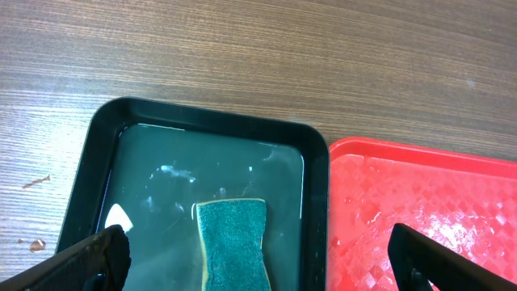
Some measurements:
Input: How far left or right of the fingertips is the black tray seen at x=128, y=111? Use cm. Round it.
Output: 11 left
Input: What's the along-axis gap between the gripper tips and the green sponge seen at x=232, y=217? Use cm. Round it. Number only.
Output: 9
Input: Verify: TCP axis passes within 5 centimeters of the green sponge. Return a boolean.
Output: false
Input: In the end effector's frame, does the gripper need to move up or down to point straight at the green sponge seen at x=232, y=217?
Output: down
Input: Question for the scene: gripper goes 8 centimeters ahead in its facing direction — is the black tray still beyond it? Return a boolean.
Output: true
